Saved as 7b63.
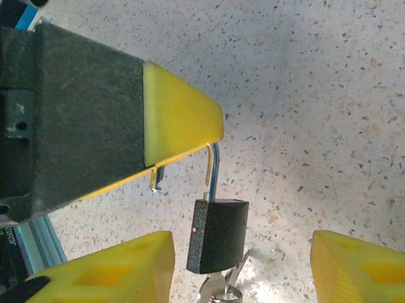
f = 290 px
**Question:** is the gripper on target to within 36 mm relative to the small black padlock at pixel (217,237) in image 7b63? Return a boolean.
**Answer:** True

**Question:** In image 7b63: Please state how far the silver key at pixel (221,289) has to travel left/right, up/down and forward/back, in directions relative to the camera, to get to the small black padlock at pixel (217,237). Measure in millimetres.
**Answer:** 0 mm left; 30 mm up; 19 mm back.

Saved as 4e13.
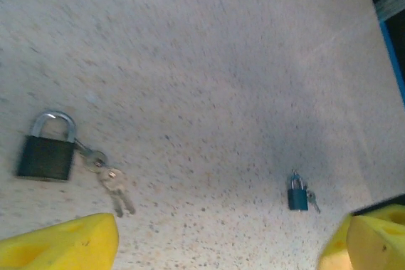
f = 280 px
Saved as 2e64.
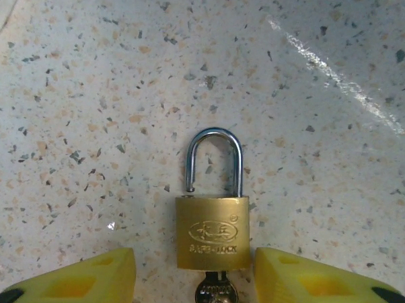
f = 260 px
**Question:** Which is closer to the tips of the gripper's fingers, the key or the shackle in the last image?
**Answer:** The key.

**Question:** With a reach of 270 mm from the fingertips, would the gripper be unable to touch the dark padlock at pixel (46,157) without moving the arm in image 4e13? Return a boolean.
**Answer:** False

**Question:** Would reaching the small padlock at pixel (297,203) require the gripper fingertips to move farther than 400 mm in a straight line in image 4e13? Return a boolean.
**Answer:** False

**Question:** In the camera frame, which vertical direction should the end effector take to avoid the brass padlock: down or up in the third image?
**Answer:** Down.

